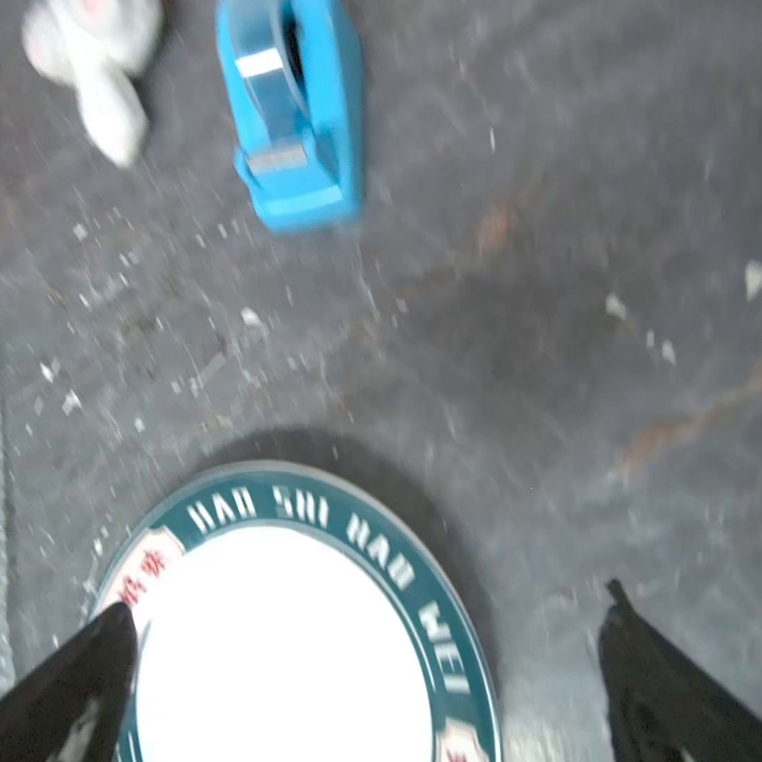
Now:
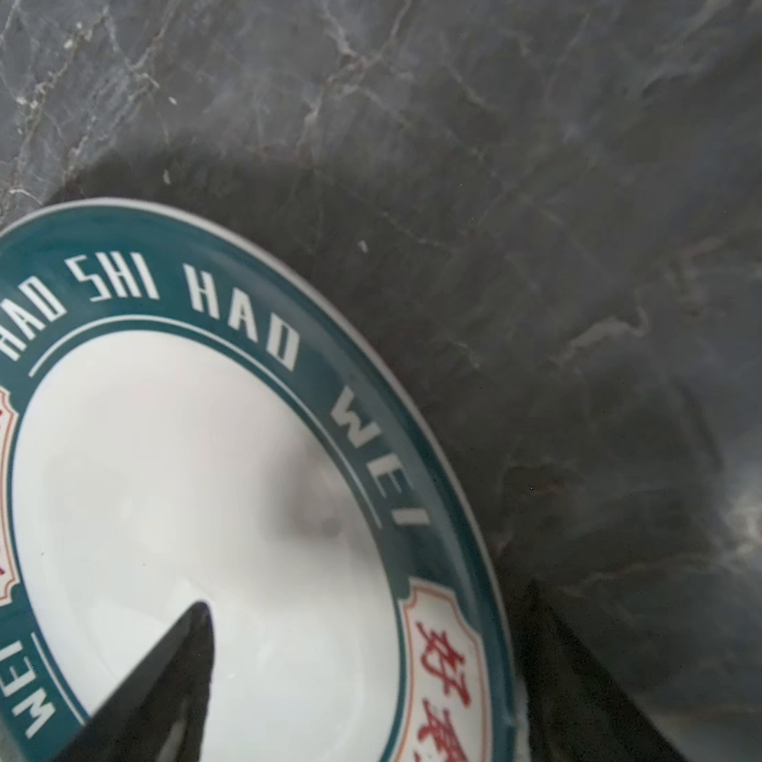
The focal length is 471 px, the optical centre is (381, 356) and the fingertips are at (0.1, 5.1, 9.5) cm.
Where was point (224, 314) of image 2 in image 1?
[367, 545]
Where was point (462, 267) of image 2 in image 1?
[494, 551]
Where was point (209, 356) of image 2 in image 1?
[347, 565]
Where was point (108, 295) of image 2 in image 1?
[291, 514]
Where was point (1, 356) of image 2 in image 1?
[191, 523]
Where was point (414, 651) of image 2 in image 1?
out of view
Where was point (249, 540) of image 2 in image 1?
[334, 667]
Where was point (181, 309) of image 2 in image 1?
[338, 533]
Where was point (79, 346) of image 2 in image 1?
[249, 527]
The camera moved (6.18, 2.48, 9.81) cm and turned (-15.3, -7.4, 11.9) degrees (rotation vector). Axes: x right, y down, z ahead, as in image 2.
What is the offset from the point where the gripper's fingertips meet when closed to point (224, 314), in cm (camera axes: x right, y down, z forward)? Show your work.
Same point in image 1: (367, 545)
Lens distortion: small
Corrected for the turn = (367, 545) rotated by (15.3, 7.4, -11.9) degrees = (451, 405)
Disparity in x = 451 − 224 = 227 px
Pixels from centre = 451 − 381 = 70 px
Depth = (focal length × move right − pixels from centre × move ahead) / disparity = (471 × 6.18 − 70 × 9.81) / 227 = (2910.78 − 686.7) / 227 = 2224.08 / 227 = 9.8 cm
Right of the camera = (x − centre x) × depth / focal length = (224 − 381) × 9.8 / 471 = -3.3 cm
Down from the camera = (y − centre y) × depth / focal length = (314 − 356) × 9.8 / 471 = -0.9 cm
From the fingertips = (right, down, depth) − fingertips = (-3.3, -0.9, 9.8) − (0.1, 5.1, 9.5) = (-3.4, -6.0, 0.3) cm
Would closing now pinch that exact spot? no
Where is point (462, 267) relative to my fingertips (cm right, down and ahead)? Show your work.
Same point in image 1: (494, 551)
Lens distortion: small, but non-square pixels can throw off triangulation
Estimated depth ≈ 9.1 cm
Right of the camera = (x − centre x) × depth / focal length = (462 − 381) × 9.1 / 471 = 1.6 cm
Down from the camera = (y − centre y) × depth / focal length = (267 − 356) × 9.1 / 471 = -1.7 cm
From the fingertips = (right, down, depth) − fingertips = (1.6, -1.7, 9.1) − (0.1, 5.1, 9.5) = (1.5, -6.8, -0.4) cm
Would closing now pinch that exact spot? no
